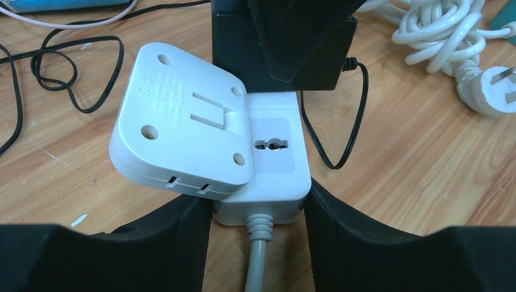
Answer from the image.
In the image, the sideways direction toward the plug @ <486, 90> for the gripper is right.
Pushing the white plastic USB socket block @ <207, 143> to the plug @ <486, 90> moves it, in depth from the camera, farther
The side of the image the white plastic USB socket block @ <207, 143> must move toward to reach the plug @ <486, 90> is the right.
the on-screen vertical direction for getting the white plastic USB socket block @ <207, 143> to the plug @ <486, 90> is up
